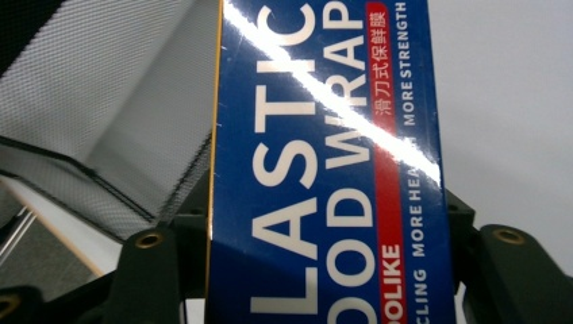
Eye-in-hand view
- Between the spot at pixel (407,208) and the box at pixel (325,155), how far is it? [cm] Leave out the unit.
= 2.3
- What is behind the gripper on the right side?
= There is a plain, pale grey-white surface behind it.
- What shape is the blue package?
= It is a long rectangular box.
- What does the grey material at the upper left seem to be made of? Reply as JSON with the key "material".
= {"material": "mesh fabric"}
